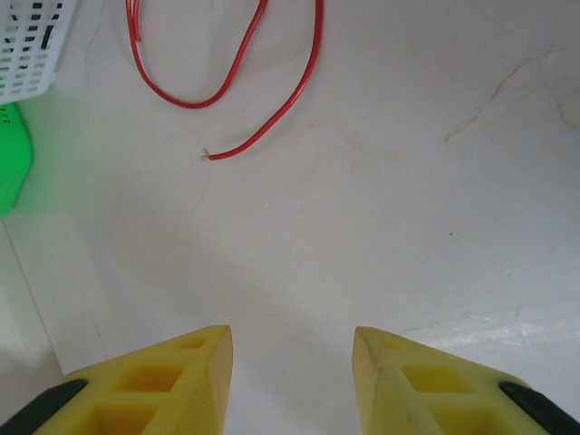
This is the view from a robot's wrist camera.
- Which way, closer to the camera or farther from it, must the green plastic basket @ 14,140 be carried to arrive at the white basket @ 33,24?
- Closer
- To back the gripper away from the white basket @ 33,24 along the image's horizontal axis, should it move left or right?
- Right
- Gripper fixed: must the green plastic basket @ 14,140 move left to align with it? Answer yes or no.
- No
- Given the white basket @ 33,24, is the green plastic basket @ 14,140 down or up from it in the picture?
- Down
